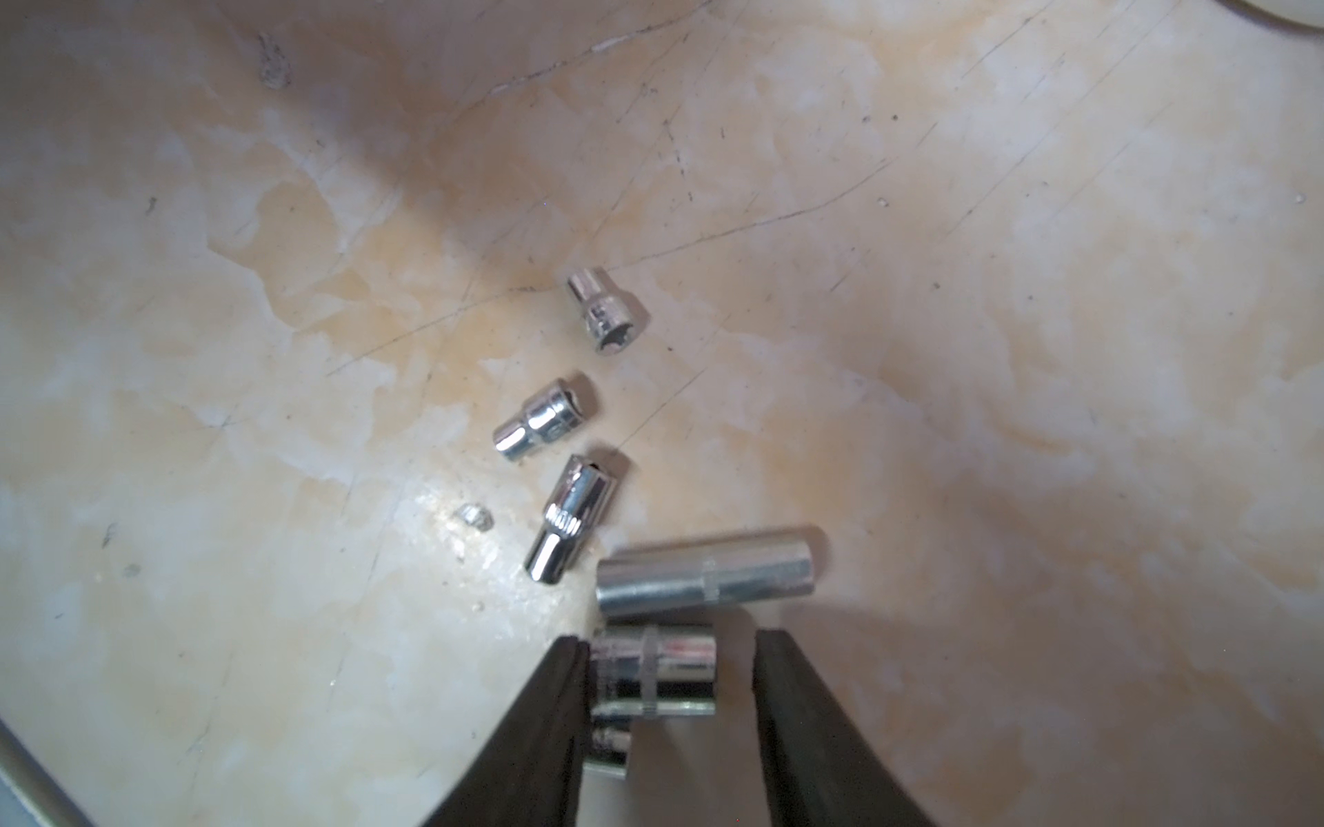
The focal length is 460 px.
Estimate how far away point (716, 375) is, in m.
0.112
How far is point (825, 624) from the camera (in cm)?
10.5
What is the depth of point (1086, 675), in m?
0.102
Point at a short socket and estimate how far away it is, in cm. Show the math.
Location: (549, 415)
Edge pixels: (496, 449), (574, 397)
Size in pixels = sqrt((574 - 496)^2 + (449 - 397)^2) = 94 px
Real size: about 2.1 cm
Distance from the camera = focal length * real size / size in pixels = 460 * 2.1 / 94 = 10.3 cm
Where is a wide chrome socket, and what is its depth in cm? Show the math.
Location: (586, 486)
Edge pixels: (538, 580), (596, 464)
Size in pixels = sqrt((596 - 538)^2 + (580 - 464)^2) = 130 px
Real size: about 2.7 cm
Distance from the camera = focal length * real size / size in pixels = 460 * 2.7 / 130 = 9.6 cm
